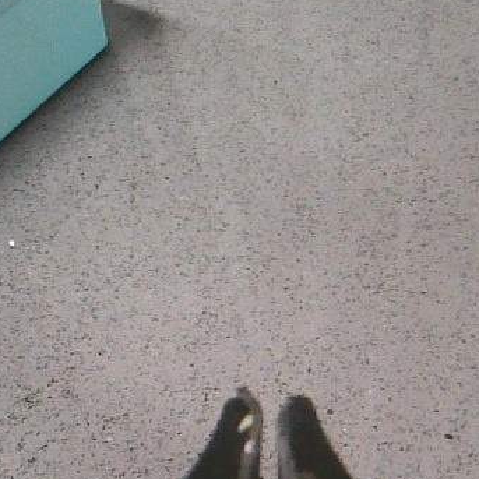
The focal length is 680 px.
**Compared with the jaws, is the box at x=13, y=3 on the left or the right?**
Left, as far as I can tell.

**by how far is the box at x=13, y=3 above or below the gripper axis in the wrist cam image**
That's 2.8 inches up, gripper frame.

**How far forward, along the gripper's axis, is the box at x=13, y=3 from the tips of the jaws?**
That'd be 15.3 inches.

